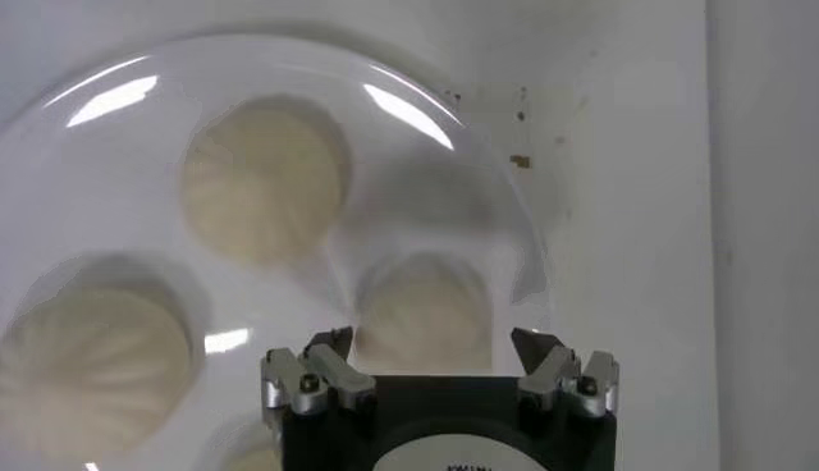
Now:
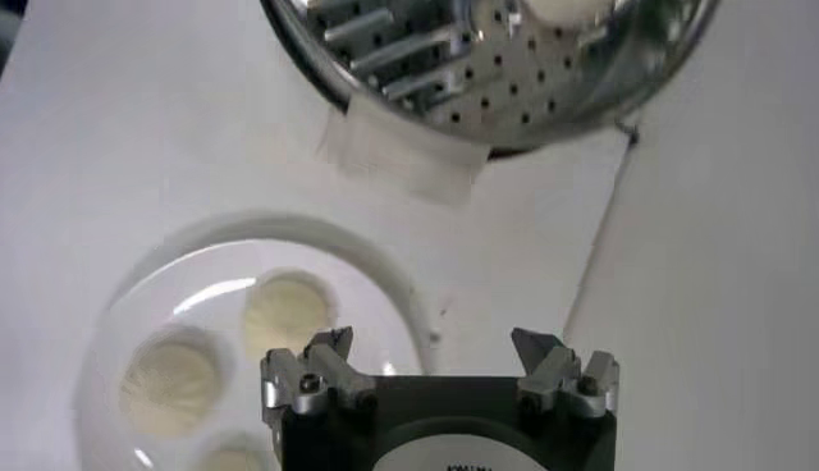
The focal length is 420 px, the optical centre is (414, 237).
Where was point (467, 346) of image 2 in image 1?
[577, 163]
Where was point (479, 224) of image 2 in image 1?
out of view
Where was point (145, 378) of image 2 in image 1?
[25, 351]
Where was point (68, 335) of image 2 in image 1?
out of view
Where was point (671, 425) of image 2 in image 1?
out of view
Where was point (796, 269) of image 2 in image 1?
out of view
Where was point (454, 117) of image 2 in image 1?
out of view
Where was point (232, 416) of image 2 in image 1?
[241, 391]
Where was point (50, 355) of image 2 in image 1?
out of view
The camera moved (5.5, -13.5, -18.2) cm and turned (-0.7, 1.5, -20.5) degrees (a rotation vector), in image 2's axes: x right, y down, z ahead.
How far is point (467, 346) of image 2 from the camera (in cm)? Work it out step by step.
Same point in image 1: (577, 163)
Lens distortion: small
With the camera's turn undone = (577, 163) rotated by (0.7, -1.5, 20.5) degrees = (581, 218)
Parallax in y = 218 - 346 = -128 px
Pixels from centre = 218 - 237 = -19 px
Depth = (focal length * move down - pixels from centre * move ahead) / parallax = (420 * (-13.5) - (-19) * (-18.2)) / (-128) = (-5670 - 345.8) / (-128) = -6015.8 / (-128) = 47.0 cm
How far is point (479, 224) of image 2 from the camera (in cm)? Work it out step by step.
Same point in image 1: out of view, so can't triangulate
Depth by eye ~ 46.1 cm
